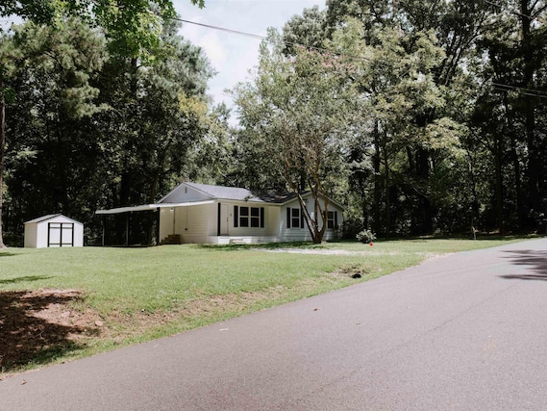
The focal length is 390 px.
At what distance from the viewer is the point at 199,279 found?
8.16 meters

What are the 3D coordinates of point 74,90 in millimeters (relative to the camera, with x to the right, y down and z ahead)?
(-7380, -4246, 14663)

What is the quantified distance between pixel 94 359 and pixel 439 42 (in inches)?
1232

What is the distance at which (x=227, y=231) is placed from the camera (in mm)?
23291

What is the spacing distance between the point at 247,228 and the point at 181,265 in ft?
44.8

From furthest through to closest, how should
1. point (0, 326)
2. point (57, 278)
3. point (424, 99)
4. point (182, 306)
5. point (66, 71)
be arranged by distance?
point (424, 99)
point (66, 71)
point (57, 278)
point (182, 306)
point (0, 326)

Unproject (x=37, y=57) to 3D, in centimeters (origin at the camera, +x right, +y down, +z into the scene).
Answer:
(-751, -473, 1264)

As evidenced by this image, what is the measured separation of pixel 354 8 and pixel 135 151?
63.0 feet

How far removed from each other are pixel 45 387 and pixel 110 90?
23.4 m

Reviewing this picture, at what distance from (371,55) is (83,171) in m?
22.2

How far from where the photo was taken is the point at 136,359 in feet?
14.2

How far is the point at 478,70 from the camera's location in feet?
87.3

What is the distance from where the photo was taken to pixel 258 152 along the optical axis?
20.8 metres

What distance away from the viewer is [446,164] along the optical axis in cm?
3164

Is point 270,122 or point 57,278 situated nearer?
point 57,278

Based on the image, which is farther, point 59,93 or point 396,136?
point 396,136

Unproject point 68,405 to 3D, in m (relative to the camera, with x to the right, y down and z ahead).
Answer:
(-1.65, 1.62, 3.19)

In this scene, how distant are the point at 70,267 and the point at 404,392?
1046 centimetres

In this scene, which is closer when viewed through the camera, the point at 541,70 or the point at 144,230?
the point at 541,70

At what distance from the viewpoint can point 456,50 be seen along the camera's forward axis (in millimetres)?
28837

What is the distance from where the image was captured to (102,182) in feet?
98.8

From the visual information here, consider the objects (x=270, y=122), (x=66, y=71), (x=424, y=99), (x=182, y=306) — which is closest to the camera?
(x=182, y=306)

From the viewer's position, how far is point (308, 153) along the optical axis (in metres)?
18.6
